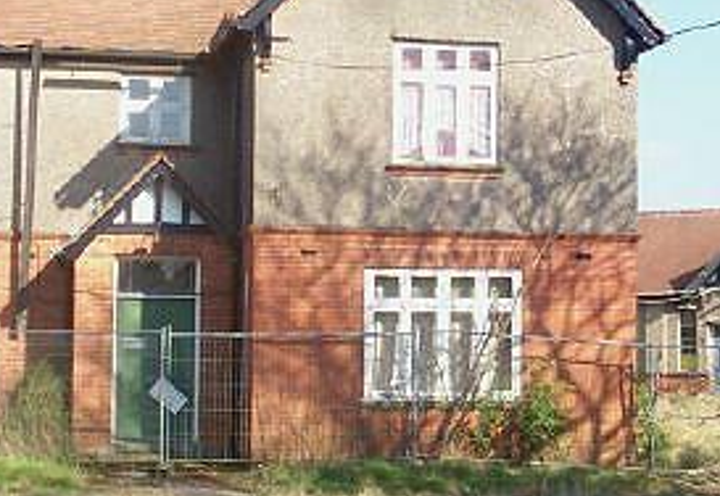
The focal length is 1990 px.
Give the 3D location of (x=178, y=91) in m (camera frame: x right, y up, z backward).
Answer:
(-2.57, 2.22, -28.15)

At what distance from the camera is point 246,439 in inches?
1015

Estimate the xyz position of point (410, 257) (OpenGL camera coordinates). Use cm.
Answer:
(65, -12, -2592)

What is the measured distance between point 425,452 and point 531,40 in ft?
18.2

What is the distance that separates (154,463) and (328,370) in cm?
251

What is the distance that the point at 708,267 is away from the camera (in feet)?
177

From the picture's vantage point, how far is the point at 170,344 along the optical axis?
25.5m

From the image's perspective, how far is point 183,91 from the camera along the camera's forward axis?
28.2 metres

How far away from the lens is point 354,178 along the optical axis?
25790 mm

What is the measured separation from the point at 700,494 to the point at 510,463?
3.24 m

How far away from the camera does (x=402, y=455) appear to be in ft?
84.1

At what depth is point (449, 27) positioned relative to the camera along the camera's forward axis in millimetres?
25866

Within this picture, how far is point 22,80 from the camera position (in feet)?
91.1

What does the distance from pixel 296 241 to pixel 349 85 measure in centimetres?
213

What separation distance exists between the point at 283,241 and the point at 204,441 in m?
3.02

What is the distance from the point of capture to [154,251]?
87.4 ft

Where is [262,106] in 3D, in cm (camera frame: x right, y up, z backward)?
(-125, 181, -2554)

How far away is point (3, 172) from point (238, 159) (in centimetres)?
328
